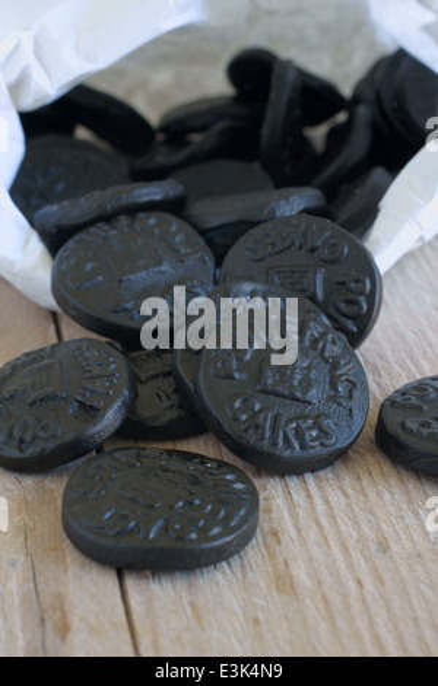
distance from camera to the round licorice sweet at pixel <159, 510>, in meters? ~0.155 m
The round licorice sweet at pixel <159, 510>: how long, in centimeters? ~2.5 cm
